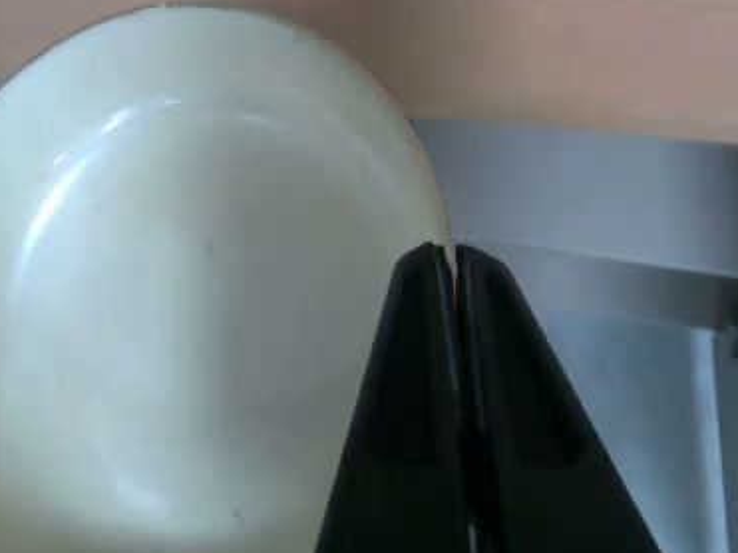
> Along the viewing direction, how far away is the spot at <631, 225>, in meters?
0.553 metres
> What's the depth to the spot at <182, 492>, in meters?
0.196 metres
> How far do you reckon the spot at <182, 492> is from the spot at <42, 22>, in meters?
0.213 metres
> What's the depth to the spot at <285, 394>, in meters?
0.194 metres
